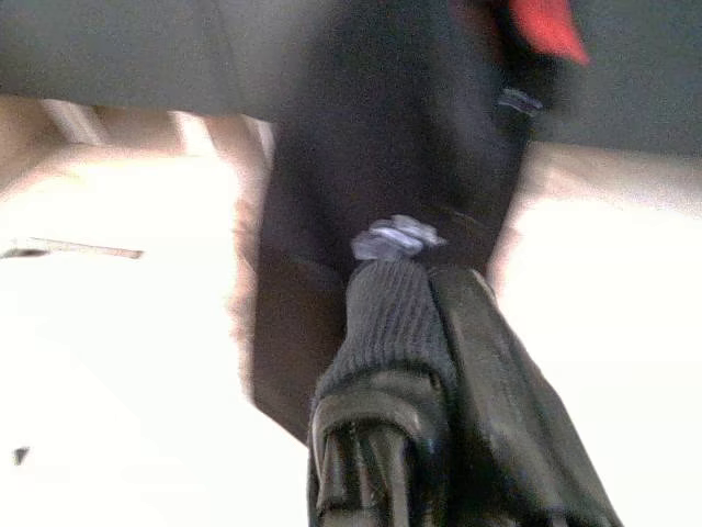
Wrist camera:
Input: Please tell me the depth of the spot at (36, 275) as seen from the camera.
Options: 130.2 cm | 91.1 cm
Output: 91.1 cm
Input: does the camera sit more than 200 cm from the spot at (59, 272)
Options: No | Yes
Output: No
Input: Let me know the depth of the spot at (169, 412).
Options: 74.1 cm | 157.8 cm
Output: 74.1 cm
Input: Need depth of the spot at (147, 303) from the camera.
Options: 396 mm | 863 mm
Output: 863 mm
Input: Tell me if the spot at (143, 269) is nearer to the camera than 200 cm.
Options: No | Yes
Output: Yes
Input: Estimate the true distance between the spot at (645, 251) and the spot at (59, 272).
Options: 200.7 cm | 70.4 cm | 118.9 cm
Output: 118.9 cm
